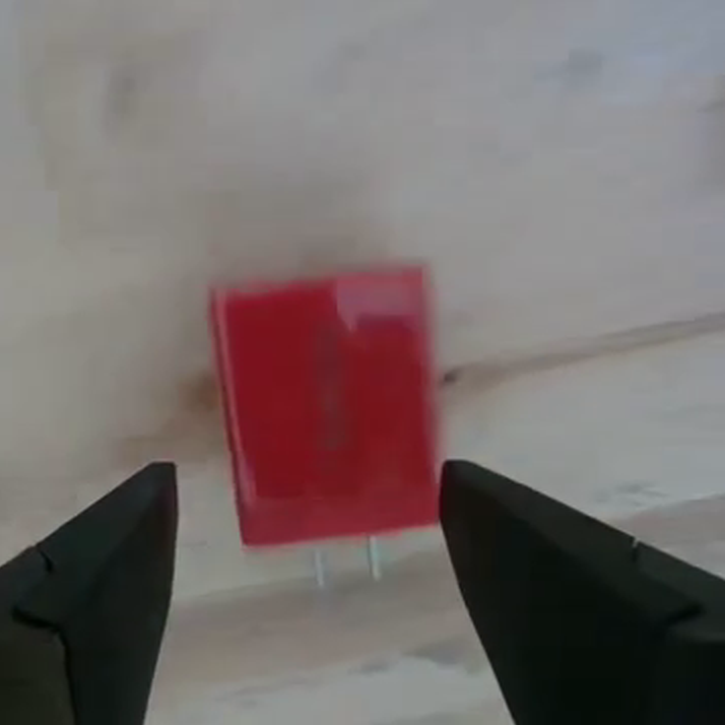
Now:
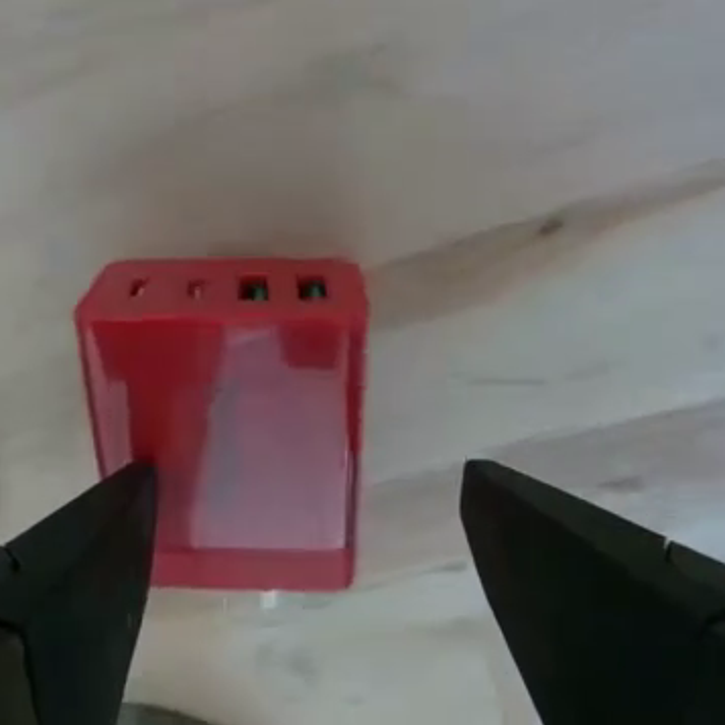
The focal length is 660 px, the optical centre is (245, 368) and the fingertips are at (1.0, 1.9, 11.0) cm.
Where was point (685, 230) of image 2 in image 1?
[546, 392]
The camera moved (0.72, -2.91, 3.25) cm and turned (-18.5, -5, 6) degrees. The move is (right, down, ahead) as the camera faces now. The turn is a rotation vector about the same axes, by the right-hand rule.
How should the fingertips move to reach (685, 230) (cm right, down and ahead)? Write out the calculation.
Same point in image 1: (546, 392)
Lens distortion: small
Without the rotation = (546, 392) rotated by (18.5, 5, -6) degrees = (626, 131)
Shift in y = 131 - 230 = -99 px
Pixels from centre = 131 - 368 = -237 px
Depth = (focal length * move down - pixels from centre * move ahead) / shift = (660 * (-2.91) - (-237) * 3.25) / (-99) = (-1920.6 - (-770.25)) / (-99) = -1150.35 / (-99) = 11.6 cm
Right of the camera = (x - centre x) * depth / focal length = (685 - 245) * 11.6 / 660 = 7.7 cm
Down from the camera = (y - centre y) * depth / focal length = (230 - 368) * 11.6 / 660 = -2.4 cm
Offset = (right, down, depth) - fingertips = (7.7, -2.4, 11.6) - (1.0, 1.9, 11.0) = (6.7, -4.3, 0.6) cm
Between the fingers? no
